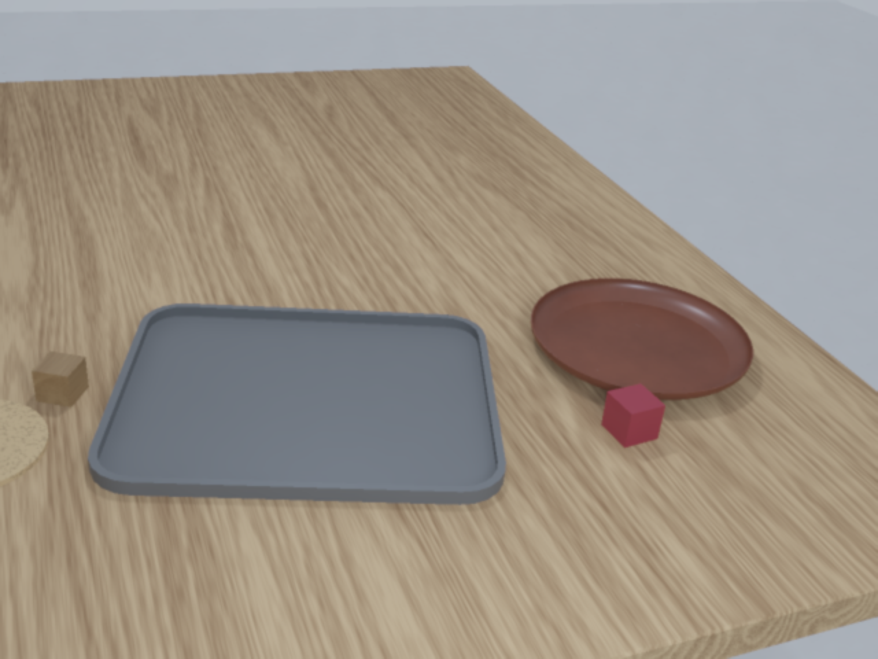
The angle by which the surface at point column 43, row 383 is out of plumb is 0°.
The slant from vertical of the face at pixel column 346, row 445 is 90°.
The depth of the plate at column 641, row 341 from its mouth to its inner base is 1.5 centimetres.
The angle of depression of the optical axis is 31°.
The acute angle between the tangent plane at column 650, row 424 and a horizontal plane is 90°.
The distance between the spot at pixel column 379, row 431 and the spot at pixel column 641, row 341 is 25.8 centimetres.
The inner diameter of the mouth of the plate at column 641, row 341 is 18.0 centimetres.
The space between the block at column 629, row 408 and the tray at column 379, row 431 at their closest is 7.8 centimetres.
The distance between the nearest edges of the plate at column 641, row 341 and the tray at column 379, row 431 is 3.8 centimetres.
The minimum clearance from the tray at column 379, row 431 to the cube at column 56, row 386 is 2.2 centimetres.
